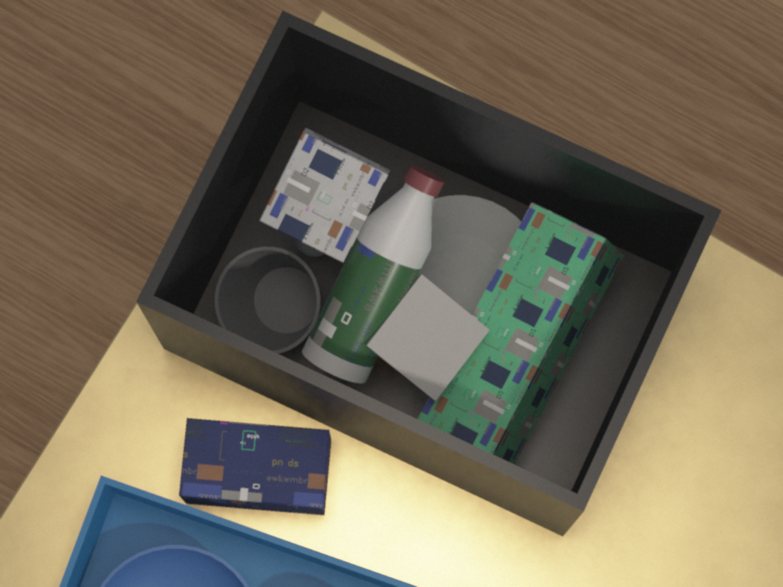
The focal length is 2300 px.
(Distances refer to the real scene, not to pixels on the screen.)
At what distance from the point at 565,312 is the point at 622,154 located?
3.071ft

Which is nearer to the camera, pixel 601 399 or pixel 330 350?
pixel 330 350

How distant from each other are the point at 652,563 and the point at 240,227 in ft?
1.508

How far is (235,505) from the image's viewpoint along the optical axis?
1.945m

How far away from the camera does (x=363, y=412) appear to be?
70.34 inches

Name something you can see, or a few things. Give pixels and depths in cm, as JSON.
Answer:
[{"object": "bottle", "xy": [375, 278], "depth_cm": 183.5}]

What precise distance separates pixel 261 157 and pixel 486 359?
27.3cm

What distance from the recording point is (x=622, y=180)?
1805mm

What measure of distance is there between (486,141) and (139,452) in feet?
1.331

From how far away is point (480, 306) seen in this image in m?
1.887

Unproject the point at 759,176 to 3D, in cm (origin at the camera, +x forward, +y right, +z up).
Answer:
(276.6, 44.2, 14.0)

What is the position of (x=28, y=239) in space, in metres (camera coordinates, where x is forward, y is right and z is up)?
(2.751, -0.434, 0.064)

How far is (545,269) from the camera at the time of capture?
187.5 cm

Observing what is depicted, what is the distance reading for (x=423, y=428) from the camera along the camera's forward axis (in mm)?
1761

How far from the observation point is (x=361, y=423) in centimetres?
185.6

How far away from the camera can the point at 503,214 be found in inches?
78.16

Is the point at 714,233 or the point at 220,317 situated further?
the point at 714,233

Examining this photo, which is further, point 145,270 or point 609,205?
point 145,270
